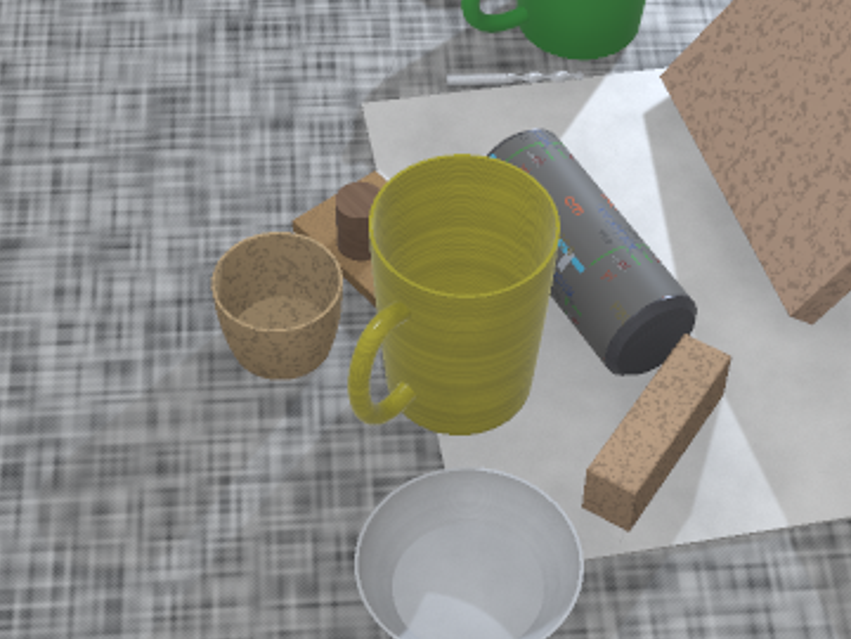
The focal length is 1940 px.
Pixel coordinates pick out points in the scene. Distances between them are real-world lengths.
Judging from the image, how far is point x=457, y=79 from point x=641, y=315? Roughly 0.224 m
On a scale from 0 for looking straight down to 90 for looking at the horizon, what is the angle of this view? Roughly 39 degrees
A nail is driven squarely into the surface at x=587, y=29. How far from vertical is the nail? Roughly 85 degrees
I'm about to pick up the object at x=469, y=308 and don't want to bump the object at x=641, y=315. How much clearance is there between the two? Roughly 0.018 m
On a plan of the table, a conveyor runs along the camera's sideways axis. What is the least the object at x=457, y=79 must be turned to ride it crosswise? Roughly 86 degrees
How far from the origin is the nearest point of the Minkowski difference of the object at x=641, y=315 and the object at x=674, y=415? Roughly 0.006 m
